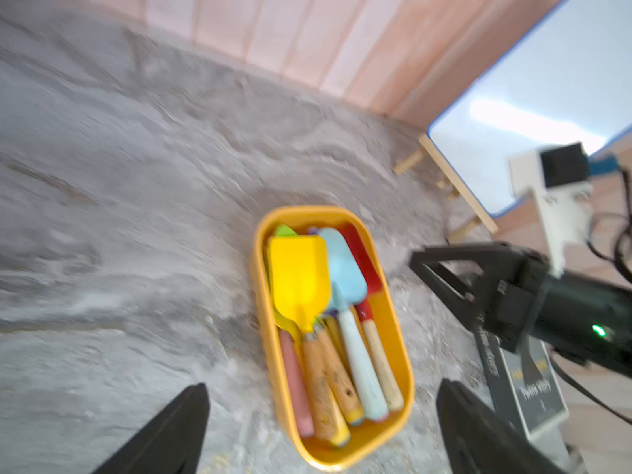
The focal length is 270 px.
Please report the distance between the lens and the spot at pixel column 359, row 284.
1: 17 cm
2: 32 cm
2
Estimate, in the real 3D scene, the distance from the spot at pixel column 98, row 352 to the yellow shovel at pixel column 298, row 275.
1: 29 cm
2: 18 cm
2
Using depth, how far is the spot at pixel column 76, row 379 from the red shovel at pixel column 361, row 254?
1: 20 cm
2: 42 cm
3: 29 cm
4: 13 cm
3
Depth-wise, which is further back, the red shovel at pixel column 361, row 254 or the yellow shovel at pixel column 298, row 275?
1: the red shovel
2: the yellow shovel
1
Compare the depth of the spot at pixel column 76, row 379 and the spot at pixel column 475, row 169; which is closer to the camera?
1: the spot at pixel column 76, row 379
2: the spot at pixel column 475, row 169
1
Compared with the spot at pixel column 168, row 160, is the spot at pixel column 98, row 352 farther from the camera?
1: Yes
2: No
2
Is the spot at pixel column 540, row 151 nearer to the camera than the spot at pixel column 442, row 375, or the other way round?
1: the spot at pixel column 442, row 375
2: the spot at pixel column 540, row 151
2
